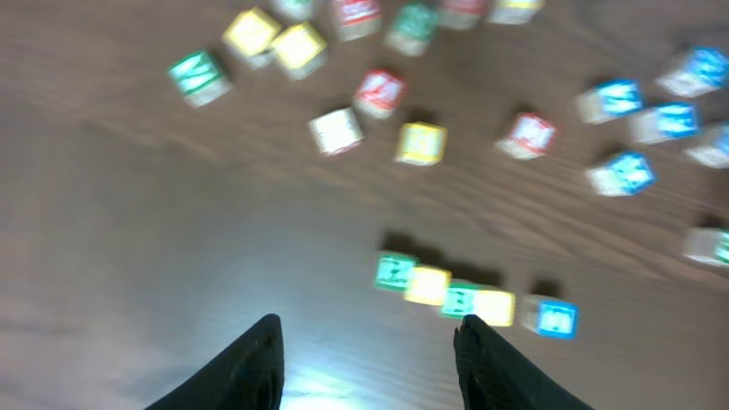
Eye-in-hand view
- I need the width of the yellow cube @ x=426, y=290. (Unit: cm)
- 3.2 cm or so.
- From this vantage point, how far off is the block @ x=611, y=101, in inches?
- Roughly 13.3 in.
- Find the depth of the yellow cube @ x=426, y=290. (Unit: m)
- 0.320 m, roughly.
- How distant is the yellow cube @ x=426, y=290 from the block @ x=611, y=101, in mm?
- Best guess: 242 mm.
